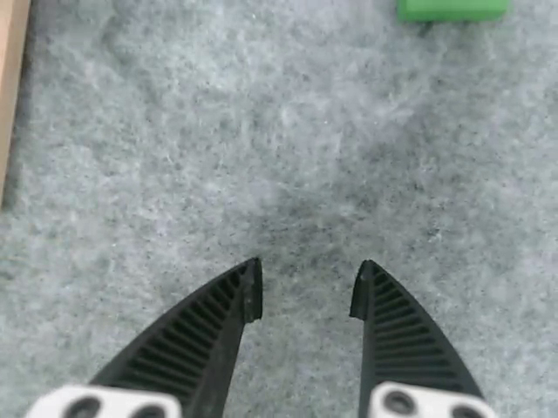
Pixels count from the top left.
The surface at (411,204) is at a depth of 147 mm.
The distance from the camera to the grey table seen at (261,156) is 140 mm.
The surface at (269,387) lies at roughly 145 mm from the camera.
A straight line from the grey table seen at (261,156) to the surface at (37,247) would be 83 mm long.
